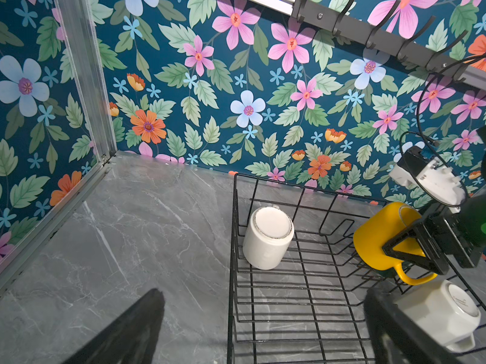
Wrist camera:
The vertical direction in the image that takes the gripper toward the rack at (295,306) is down.
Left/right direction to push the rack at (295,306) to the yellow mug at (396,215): right.
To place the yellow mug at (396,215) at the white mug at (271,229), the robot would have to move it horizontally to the left in the image.
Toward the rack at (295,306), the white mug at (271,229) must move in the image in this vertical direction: down.
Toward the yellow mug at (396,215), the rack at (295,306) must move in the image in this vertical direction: up.
